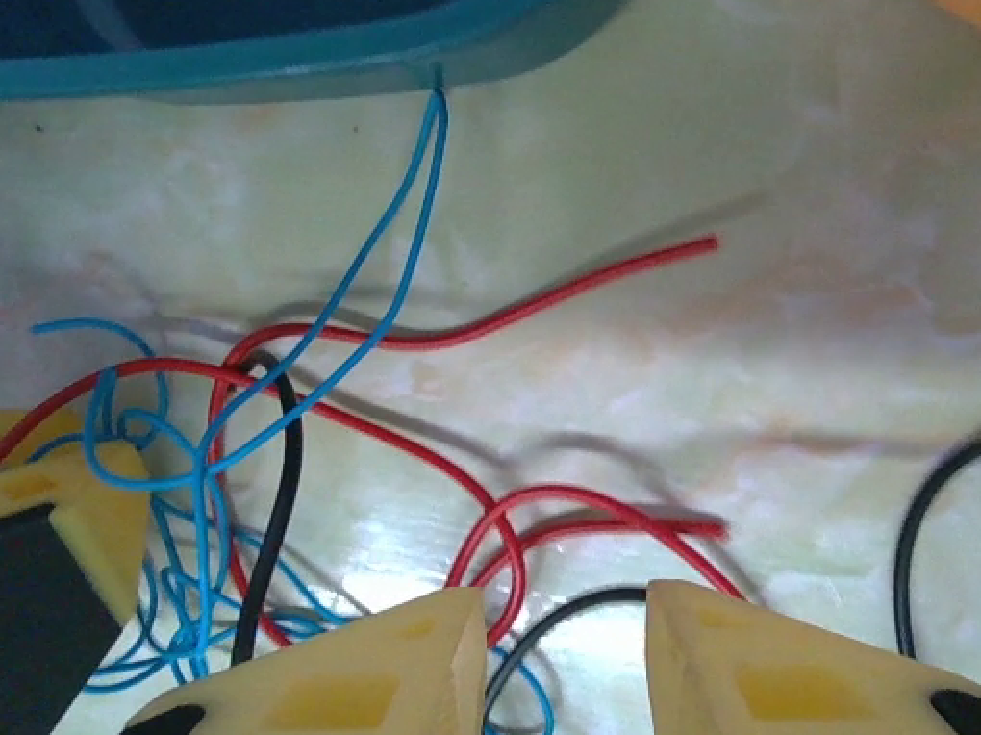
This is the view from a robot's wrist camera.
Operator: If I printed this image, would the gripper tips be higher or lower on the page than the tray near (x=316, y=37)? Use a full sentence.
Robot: In the image, the gripper tips appear lower than the tray near (x=316, y=37).
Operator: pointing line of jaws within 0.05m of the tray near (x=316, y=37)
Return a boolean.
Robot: False
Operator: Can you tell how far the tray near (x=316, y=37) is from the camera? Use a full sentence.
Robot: Seen from the camera, the tray near (x=316, y=37) lies at a depth of 0.103m.
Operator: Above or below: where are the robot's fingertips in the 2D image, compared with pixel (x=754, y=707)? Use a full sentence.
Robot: In the 2D image, the robot's fingertips are above pixel (x=754, y=707).
